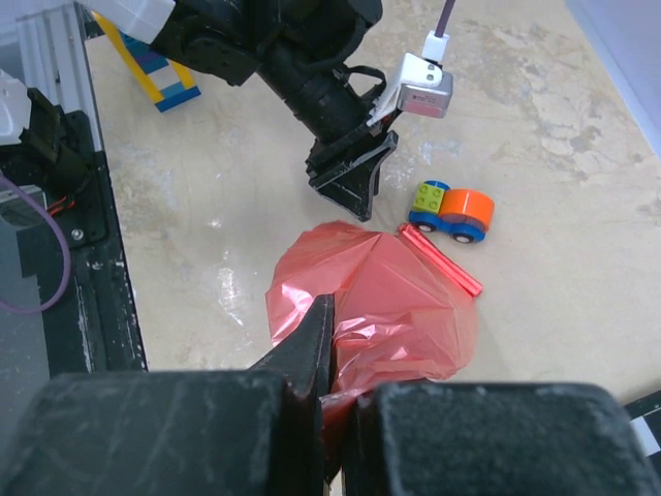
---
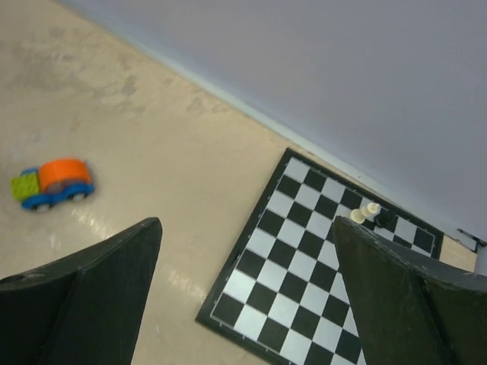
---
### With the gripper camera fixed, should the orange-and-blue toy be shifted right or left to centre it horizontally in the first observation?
Left.

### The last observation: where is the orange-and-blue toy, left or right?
Left.

